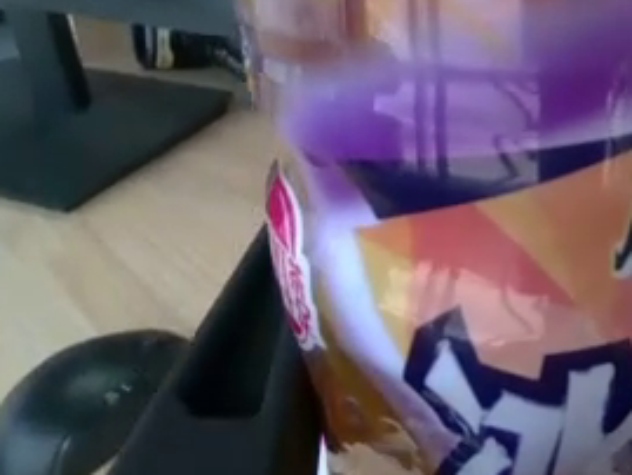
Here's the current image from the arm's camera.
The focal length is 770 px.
camera depth of the surface at column 113, row 266 (cm) = 41.2
the surface at column 137, row 351 depth value (cm) = 32.4
estimated depth of the surface at column 233, row 243 (cm) = 42.1
camera-to-surface at column 240, row 224 distance (cm) = 43.4
d(the surface at column 113, row 266, the surface at column 240, row 224) (cm) = 6.8
line length the surface at column 586, row 462 to the surface at column 233, row 243 (cm) = 35.7
line length the surface at column 50, row 290 to the surface at column 137, row 351 (cm) = 9.6
sensor-to-surface at column 50, row 290 distance (cm) = 39.9
